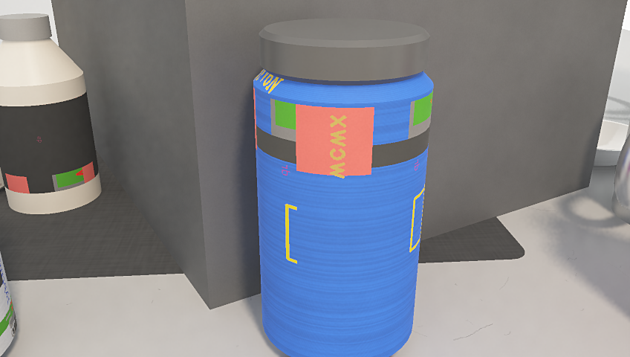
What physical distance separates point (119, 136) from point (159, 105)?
120mm

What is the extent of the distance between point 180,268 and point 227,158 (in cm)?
8.9

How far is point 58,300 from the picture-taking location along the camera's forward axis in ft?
0.928

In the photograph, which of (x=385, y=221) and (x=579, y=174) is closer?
(x=385, y=221)

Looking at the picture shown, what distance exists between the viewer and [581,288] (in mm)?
295

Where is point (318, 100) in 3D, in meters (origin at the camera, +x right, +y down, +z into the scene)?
(0.001, -0.026, 0.189)

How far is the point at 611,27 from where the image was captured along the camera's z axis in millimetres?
369

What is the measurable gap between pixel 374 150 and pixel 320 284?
0.058 meters

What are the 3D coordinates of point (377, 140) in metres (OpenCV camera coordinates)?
(0.021, -0.013, 0.194)

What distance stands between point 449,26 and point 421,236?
124mm

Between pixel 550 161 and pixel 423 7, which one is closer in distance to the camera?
pixel 423 7

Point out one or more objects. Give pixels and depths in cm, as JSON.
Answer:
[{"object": "jar", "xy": [341, 182], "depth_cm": 19.8}]

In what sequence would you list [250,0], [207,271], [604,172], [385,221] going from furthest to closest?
[604,172] → [207,271] → [250,0] → [385,221]

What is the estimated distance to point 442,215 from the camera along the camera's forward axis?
1.128ft

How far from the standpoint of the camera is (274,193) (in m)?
0.213

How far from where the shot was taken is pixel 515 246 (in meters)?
0.335

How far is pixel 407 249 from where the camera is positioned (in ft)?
0.729

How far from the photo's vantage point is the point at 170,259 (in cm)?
31.9
